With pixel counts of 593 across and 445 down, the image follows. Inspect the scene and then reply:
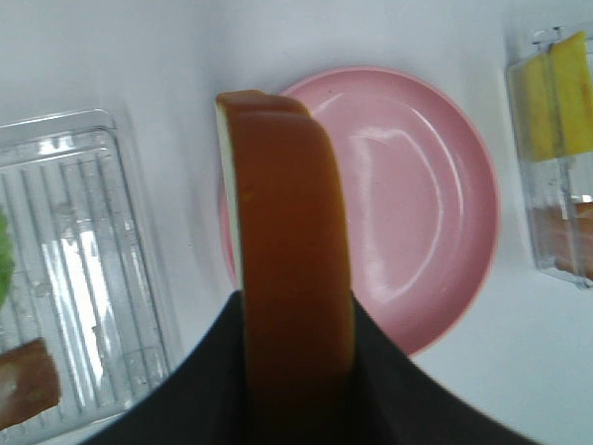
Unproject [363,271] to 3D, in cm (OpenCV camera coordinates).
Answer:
(5.1, 3.6, 37.2)

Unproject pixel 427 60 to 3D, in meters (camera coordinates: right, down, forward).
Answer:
(0.103, -0.127, 0.382)

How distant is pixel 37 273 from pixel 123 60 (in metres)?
0.147

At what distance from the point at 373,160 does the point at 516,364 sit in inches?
8.54

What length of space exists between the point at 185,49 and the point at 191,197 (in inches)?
4.01

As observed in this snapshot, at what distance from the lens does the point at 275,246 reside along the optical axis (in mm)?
79

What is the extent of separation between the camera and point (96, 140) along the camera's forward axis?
31.5 centimetres

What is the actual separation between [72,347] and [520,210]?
357 mm

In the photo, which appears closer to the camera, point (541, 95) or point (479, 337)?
point (541, 95)

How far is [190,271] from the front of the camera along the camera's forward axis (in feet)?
1.110

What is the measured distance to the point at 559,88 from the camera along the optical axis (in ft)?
1.150

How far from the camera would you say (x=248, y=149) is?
83 mm

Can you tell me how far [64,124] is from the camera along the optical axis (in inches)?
12.20

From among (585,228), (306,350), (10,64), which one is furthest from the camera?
(585,228)

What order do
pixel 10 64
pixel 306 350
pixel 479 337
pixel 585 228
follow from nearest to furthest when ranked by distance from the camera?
pixel 306 350 < pixel 10 64 < pixel 585 228 < pixel 479 337

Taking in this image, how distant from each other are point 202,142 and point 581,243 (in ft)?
0.929

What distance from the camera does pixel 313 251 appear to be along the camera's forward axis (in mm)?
80

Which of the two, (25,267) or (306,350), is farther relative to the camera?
(25,267)

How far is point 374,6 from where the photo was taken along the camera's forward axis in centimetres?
36.7

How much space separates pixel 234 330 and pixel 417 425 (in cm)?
4.2

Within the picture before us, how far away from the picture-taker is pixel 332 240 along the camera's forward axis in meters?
0.081

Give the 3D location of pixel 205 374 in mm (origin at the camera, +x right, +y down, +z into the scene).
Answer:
(-15, 25, 82)

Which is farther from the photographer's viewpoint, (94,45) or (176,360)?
(176,360)
